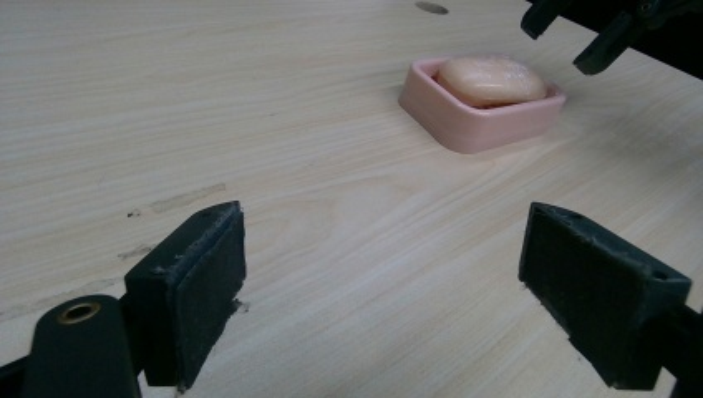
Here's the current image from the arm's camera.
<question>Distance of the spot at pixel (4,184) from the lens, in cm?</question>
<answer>Estimated at 18.3 cm.</answer>
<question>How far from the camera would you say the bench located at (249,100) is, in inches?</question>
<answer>10.7 in from the camera.</answer>
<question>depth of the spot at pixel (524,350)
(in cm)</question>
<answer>Close to 16.9 cm.</answer>
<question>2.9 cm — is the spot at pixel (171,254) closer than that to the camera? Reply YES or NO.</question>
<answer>NO</answer>
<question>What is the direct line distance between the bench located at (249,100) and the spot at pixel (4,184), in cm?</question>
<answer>About 15.0 cm.</answer>
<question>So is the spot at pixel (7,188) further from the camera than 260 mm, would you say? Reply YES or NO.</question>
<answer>NO</answer>
